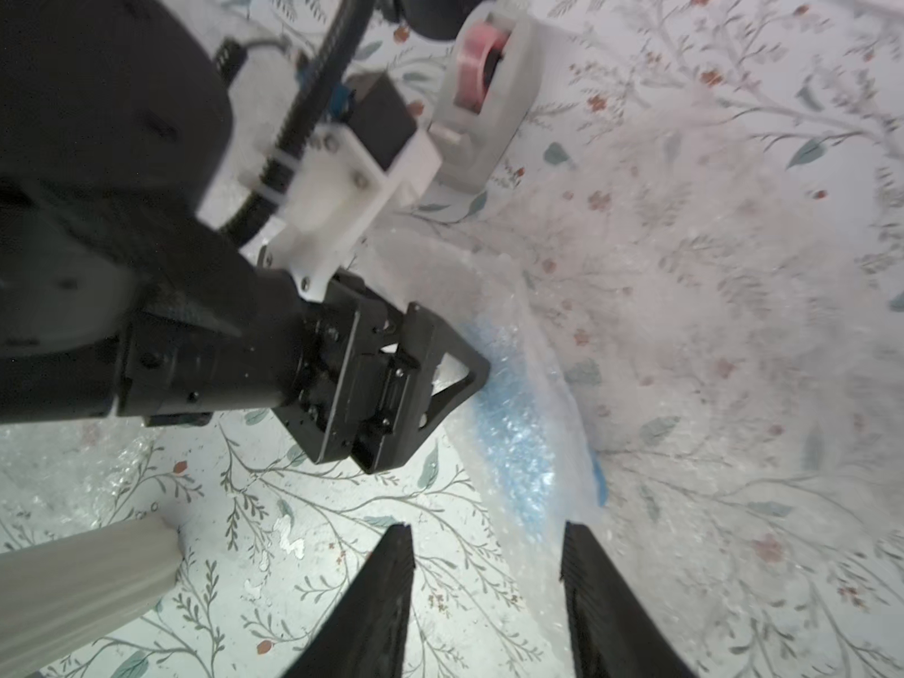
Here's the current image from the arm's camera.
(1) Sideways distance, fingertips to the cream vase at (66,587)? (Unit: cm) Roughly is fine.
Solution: 23 to the left
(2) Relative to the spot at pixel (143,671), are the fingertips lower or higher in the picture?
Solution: Higher.
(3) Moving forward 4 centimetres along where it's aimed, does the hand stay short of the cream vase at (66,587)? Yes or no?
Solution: Yes.
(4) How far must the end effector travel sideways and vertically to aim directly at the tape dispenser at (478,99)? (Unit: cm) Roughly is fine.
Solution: 1 to the left and 11 up
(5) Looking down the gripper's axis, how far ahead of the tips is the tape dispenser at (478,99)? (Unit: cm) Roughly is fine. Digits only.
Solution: 25
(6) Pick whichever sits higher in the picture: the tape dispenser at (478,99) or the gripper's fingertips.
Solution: The tape dispenser at (478,99).
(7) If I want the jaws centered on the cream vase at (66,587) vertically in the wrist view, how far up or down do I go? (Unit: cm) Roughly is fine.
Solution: 12 down
